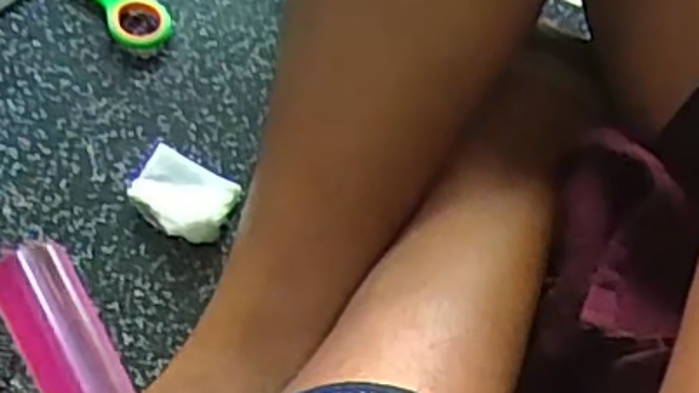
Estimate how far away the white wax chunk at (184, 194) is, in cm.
52.5
